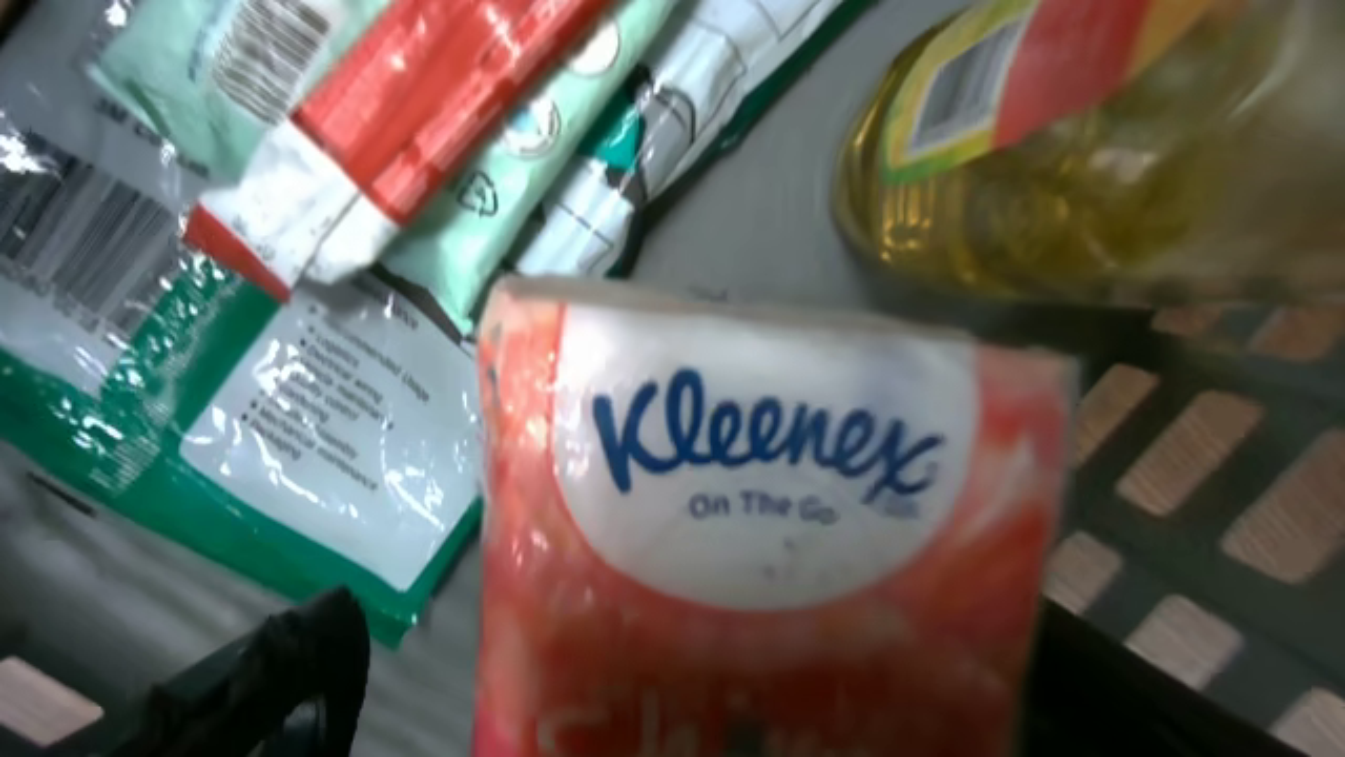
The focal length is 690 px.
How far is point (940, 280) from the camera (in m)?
0.13
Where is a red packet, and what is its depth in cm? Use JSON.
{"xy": [352, 165], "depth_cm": 12.5}
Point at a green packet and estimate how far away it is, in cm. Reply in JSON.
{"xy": [213, 64], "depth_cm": 12.7}
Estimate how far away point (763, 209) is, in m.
0.16
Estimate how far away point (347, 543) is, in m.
0.16
